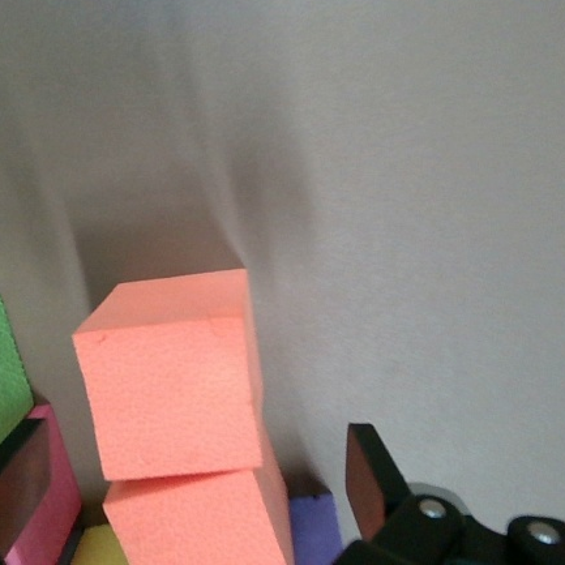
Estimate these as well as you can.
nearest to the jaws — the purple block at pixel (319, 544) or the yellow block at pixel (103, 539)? The purple block
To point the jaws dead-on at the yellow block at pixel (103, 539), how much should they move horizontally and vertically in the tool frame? Left: 55 mm, down: 89 mm
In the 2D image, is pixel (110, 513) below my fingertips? Yes
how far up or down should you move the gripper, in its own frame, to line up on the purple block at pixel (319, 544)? Down: 76 mm
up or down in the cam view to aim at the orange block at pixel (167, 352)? Up
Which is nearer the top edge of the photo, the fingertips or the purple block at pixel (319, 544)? The fingertips
